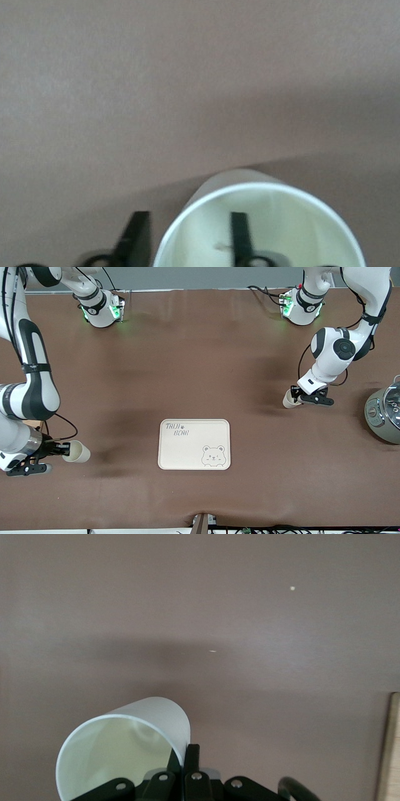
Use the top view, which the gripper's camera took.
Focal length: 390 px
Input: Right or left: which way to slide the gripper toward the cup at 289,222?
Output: right
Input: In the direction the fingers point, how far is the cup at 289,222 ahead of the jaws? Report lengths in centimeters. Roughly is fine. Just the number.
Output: 3
